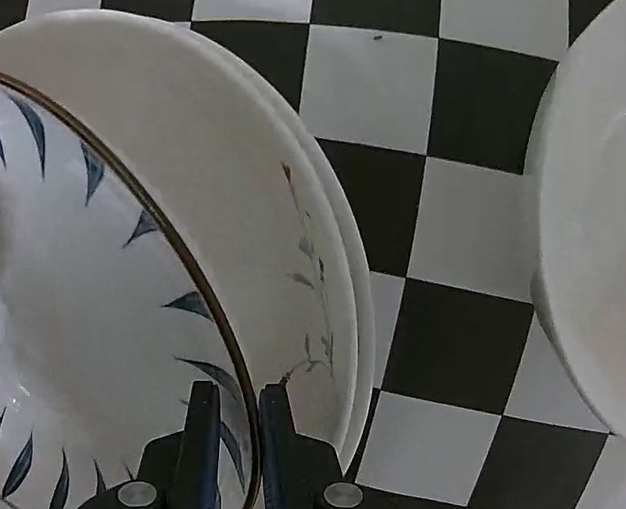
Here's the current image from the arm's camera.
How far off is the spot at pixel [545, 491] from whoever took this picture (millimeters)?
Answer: It's about 148 mm away.
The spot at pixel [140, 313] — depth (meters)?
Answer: About 0.14 m.
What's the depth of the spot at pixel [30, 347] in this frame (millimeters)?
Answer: About 155 mm from the camera.
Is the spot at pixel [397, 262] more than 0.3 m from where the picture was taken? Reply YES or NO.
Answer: NO
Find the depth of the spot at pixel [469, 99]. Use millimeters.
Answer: About 140 mm.
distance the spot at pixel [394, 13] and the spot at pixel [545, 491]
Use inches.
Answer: Close to 7 in.
